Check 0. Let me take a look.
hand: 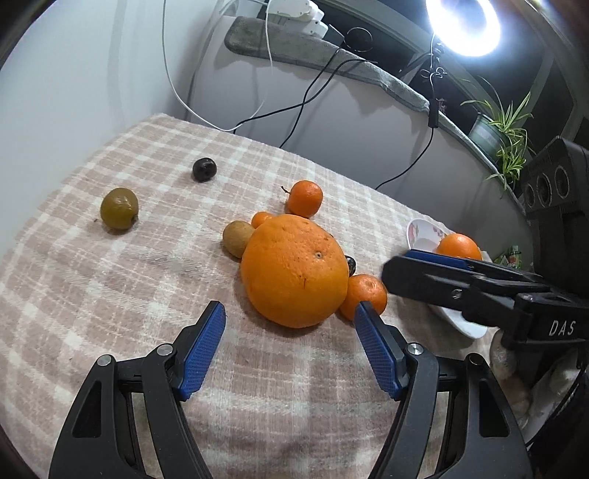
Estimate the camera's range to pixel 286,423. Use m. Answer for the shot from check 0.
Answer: The depth of pixel 286,423 is 0.102 meters.
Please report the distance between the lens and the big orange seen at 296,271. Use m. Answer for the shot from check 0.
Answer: Looking through the camera, the big orange seen at 296,271 is about 0.121 meters away.
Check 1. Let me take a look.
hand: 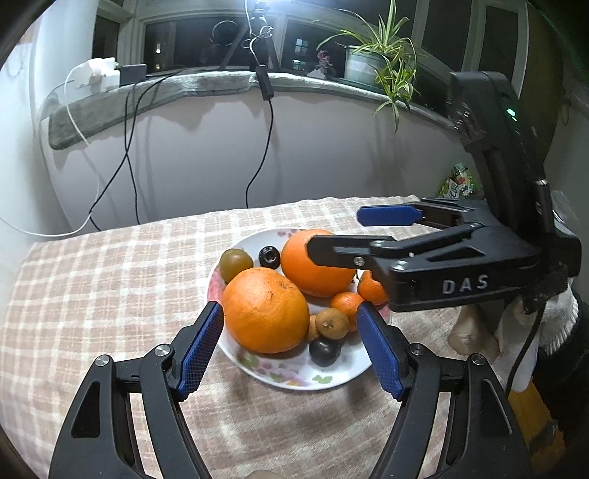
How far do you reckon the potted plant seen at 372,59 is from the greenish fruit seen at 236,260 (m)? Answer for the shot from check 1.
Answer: The Euclidean distance from the potted plant seen at 372,59 to the greenish fruit seen at 236,260 measures 0.541 meters.
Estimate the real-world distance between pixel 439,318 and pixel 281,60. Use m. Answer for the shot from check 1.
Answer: Taking depth into account, pixel 439,318 and pixel 281,60 are 1.183 meters apart.
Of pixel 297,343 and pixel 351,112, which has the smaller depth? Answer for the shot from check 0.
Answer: Of pixel 297,343 and pixel 351,112, the one in front from the camera's view is pixel 297,343.
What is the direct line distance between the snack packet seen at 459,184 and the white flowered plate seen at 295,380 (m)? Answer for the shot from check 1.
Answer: Taking depth into account, the snack packet seen at 459,184 and the white flowered plate seen at 295,380 are 0.839 meters apart.
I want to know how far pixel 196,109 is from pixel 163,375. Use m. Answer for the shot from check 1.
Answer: Straight-line distance, pixel 196,109 to pixel 163,375: 0.411 meters.
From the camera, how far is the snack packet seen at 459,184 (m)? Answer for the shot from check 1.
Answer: The distance between the lens and the snack packet seen at 459,184 is 0.630 meters.
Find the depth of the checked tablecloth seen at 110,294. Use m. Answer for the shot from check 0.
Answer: The estimated depth of the checked tablecloth seen at 110,294 from the camera is 0.108 meters.
